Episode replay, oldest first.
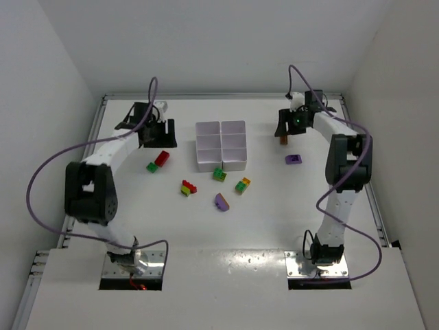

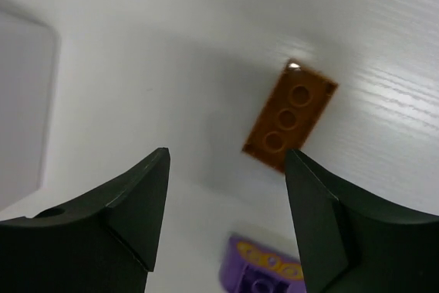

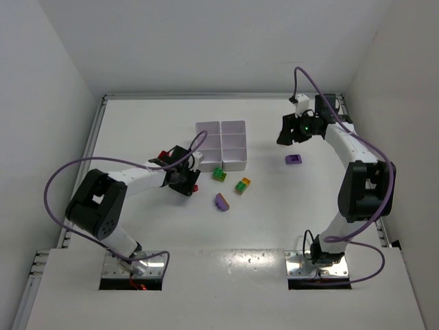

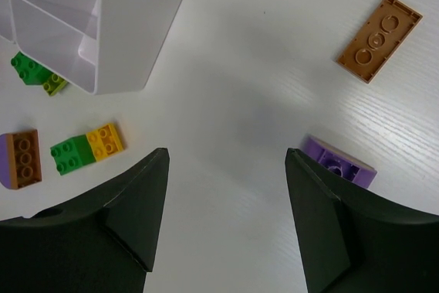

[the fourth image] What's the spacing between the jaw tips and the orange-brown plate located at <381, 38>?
177 mm
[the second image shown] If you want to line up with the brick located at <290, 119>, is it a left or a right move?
right
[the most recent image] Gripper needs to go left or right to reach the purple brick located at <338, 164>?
right
